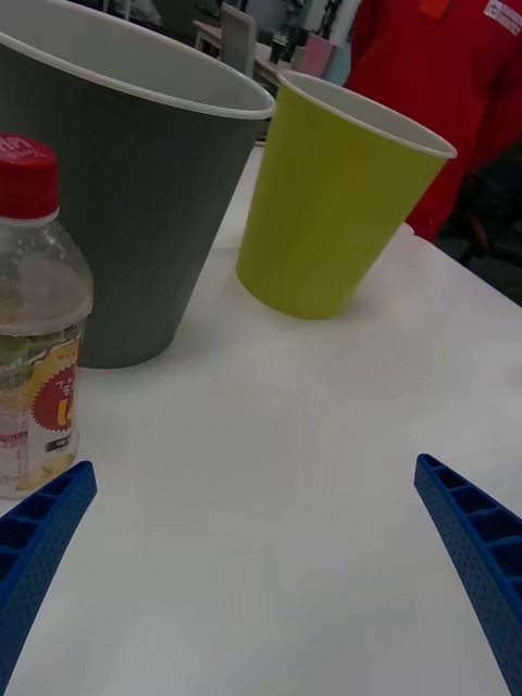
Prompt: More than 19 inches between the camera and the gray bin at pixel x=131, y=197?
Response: no

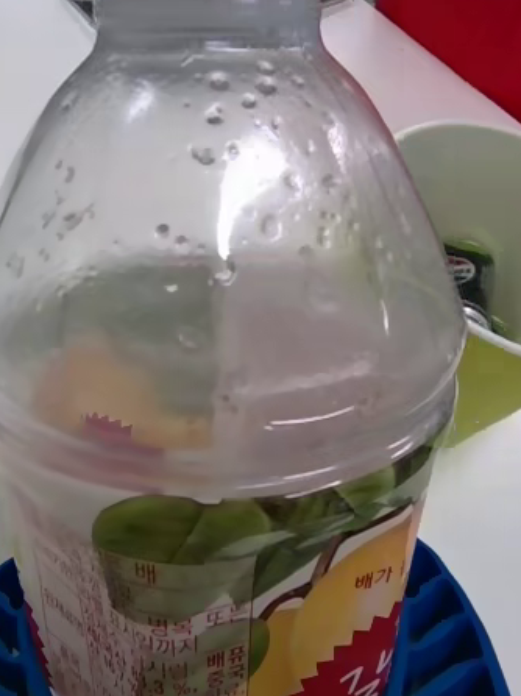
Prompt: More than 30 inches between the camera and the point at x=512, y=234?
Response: no

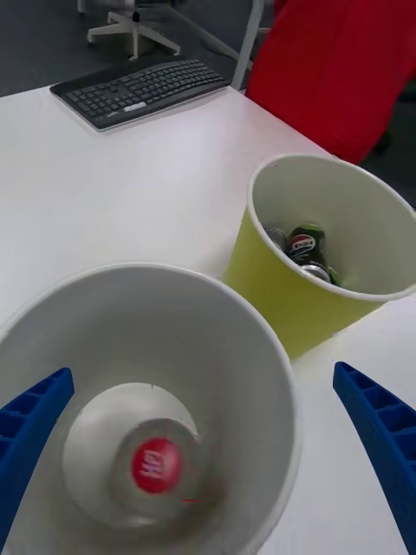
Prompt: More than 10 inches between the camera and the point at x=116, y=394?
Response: yes

